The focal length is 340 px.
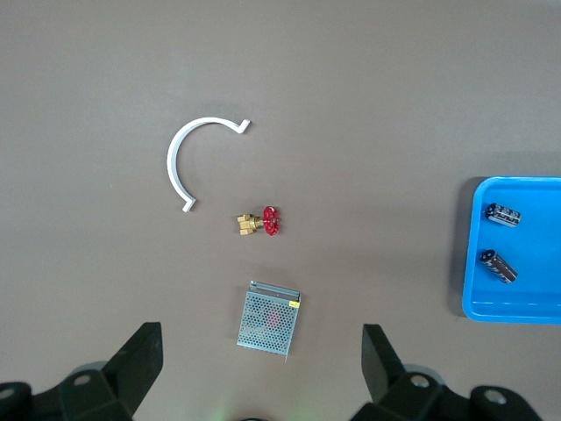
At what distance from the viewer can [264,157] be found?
617 mm

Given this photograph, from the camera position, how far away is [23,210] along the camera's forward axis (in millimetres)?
658

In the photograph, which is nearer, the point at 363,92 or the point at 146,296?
the point at 363,92

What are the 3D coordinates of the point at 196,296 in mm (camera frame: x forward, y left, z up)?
(669, 171, -163)

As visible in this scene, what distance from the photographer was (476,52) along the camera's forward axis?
22.45 inches

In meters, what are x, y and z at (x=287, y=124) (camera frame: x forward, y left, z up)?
(0.606, -0.008, 0.161)

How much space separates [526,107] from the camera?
58.1 cm

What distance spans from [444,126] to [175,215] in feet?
1.687

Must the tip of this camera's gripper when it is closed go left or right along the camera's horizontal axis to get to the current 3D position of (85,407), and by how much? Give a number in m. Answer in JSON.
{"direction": "left", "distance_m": 0.042}

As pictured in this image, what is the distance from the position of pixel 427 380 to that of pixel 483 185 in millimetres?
559

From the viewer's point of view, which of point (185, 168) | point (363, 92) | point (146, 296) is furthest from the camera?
point (146, 296)

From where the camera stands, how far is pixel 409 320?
65.4 centimetres

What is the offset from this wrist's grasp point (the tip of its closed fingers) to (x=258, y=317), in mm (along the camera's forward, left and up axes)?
(471, 37, -132)

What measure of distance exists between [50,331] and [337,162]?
67.6cm

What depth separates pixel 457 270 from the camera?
63.3 centimetres

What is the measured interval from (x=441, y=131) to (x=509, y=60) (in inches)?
6.21

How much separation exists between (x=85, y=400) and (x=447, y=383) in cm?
74.9

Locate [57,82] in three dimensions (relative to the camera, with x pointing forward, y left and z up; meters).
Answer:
(0.614, 0.412, 0.241)

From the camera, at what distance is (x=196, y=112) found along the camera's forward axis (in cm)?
61.1

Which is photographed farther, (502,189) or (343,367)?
(343,367)

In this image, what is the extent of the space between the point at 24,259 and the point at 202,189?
1.288 ft

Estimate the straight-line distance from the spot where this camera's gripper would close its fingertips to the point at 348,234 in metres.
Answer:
0.487

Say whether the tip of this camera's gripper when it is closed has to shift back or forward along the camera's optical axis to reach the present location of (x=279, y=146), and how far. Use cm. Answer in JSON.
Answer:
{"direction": "forward", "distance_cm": 44.9}

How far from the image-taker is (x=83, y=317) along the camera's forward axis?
27.13 inches

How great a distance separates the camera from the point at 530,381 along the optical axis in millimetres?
662

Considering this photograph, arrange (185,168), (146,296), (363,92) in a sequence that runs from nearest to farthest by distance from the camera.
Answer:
(363,92) < (185,168) < (146,296)

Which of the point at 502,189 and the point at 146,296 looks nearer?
the point at 502,189
